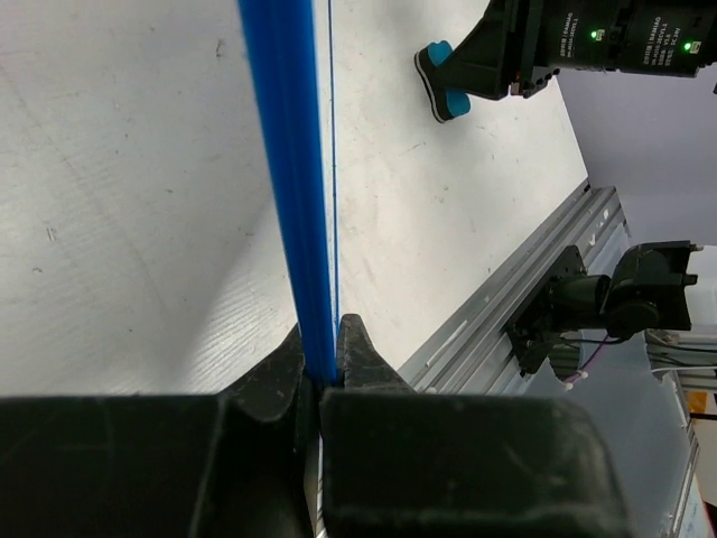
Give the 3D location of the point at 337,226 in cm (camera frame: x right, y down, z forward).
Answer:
(-1.0, -3.6, 34.1)

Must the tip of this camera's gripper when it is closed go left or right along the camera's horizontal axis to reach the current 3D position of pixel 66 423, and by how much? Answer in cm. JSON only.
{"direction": "left", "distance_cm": 1.7}

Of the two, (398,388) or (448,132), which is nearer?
(398,388)

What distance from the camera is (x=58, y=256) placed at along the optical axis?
0.22m

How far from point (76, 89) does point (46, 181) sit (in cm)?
5.5

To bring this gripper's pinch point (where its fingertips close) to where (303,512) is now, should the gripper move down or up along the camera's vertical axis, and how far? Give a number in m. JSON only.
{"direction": "down", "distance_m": 0.029}

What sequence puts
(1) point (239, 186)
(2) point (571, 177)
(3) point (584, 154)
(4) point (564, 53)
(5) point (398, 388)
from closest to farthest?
(5) point (398, 388) < (1) point (239, 186) < (4) point (564, 53) < (2) point (571, 177) < (3) point (584, 154)

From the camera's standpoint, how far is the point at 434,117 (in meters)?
0.43

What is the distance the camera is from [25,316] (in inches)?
8.34

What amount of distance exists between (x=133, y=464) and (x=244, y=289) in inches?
10.25

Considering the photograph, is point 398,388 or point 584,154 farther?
point 584,154

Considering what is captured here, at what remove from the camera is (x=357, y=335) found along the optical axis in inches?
4.72

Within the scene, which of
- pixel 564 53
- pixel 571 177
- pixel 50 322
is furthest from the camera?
pixel 571 177

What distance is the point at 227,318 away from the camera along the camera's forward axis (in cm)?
27.8

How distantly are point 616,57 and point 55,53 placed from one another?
36.3 centimetres

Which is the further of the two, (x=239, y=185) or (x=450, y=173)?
(x=450, y=173)

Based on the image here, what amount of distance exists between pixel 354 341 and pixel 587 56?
0.33 metres

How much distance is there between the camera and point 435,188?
42.2 centimetres

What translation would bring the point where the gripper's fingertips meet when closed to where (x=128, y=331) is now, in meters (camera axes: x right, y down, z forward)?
(-0.117, 0.015, 0.091)

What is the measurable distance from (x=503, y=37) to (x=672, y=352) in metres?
0.65

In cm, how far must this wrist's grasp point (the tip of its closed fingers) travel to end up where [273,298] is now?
15.8

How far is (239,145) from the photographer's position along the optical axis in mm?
295

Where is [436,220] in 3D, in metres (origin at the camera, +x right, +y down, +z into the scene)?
(0.082, -0.050, 0.419)

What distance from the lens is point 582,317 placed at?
488 millimetres

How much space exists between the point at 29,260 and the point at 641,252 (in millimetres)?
513

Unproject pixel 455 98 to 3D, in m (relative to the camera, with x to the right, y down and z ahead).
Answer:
(0.102, -0.169, 0.423)

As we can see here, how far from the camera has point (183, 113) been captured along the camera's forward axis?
0.27 meters
